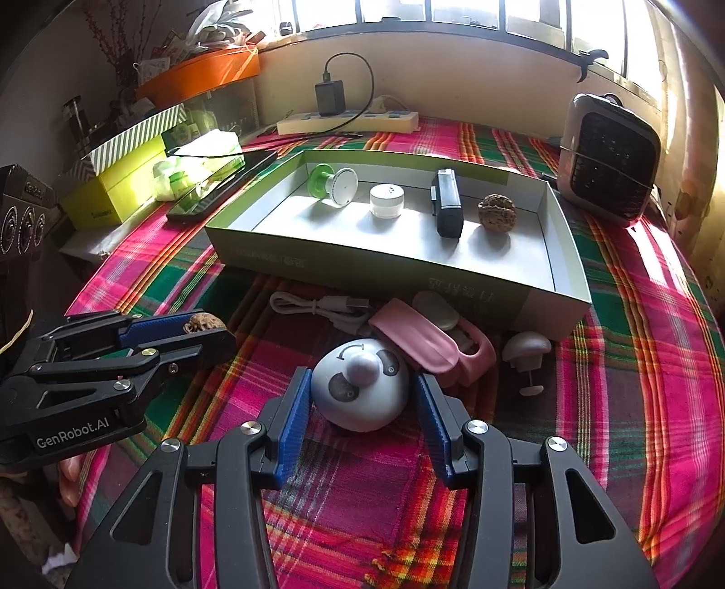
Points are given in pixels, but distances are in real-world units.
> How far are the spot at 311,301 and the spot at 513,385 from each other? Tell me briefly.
Around 11.6 centimeters.
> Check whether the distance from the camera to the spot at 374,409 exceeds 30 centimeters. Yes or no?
No.
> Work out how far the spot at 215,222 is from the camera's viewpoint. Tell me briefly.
Close to 17.2 centimeters.
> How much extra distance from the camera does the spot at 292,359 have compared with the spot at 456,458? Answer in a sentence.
The gap is 7.3 centimeters.
